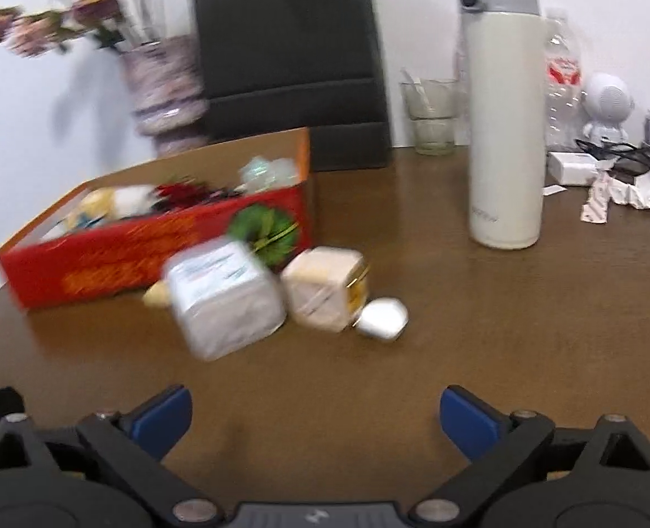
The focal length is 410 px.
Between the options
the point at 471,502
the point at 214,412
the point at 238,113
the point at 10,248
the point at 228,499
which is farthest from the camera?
the point at 238,113

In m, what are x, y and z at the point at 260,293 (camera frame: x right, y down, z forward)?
(-0.040, 0.018, 0.254)

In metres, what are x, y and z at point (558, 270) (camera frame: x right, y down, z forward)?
(0.181, 0.002, 0.285)

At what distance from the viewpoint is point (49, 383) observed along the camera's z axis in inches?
9.96

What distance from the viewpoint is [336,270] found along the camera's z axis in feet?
0.83

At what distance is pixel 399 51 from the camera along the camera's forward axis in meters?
0.57

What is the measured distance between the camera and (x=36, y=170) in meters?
0.84

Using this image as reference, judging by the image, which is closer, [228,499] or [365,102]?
[228,499]

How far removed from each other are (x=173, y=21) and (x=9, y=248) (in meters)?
0.48

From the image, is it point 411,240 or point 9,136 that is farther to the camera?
point 9,136

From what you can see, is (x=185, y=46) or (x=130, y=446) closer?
(x=130, y=446)

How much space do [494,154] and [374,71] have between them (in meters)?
0.26

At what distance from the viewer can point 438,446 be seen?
0.583 feet

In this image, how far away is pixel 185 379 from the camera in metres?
0.24

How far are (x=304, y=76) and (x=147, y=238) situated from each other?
32.7 cm

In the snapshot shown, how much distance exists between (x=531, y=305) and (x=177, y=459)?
240 millimetres

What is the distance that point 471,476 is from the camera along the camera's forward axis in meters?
0.06

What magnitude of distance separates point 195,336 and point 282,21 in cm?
44.3

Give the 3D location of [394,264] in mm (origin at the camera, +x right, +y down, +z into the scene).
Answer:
(55, 0, 327)

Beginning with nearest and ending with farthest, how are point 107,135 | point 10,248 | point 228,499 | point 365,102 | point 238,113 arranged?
point 228,499, point 10,248, point 365,102, point 238,113, point 107,135

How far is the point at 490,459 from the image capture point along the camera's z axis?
6.8 cm

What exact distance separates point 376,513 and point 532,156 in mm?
296

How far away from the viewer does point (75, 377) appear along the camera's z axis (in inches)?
10.07
